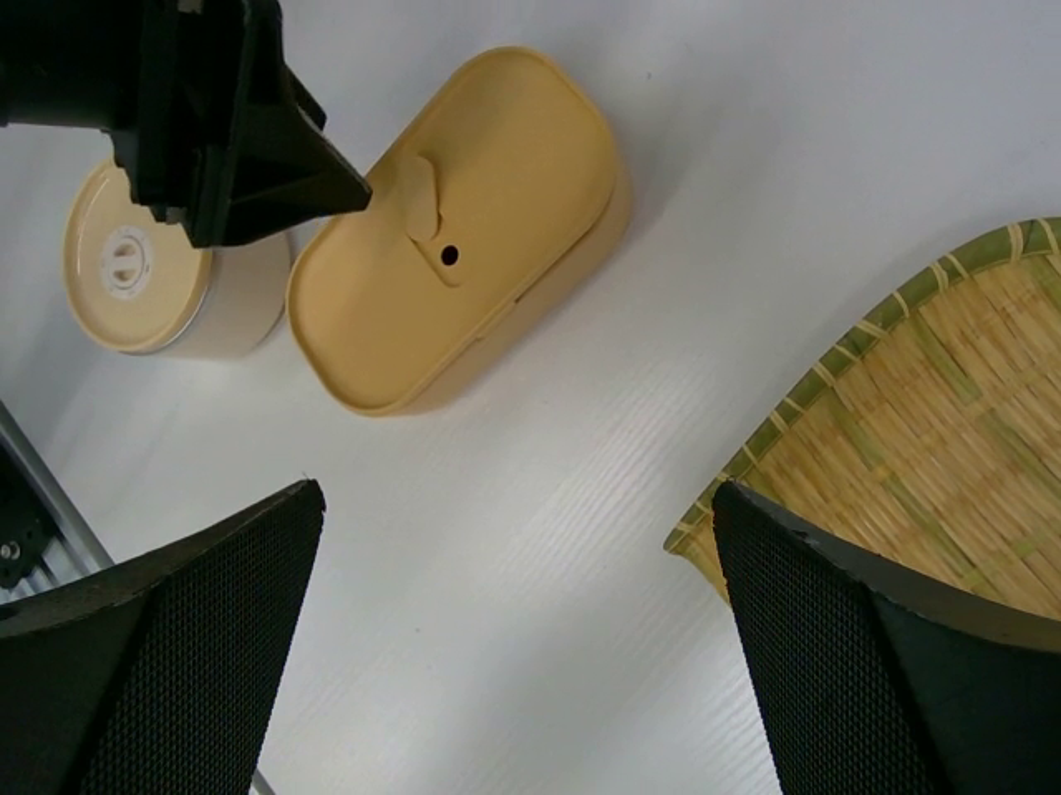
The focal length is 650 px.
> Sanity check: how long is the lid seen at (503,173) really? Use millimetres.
187mm
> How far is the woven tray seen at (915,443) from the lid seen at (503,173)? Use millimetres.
215mm
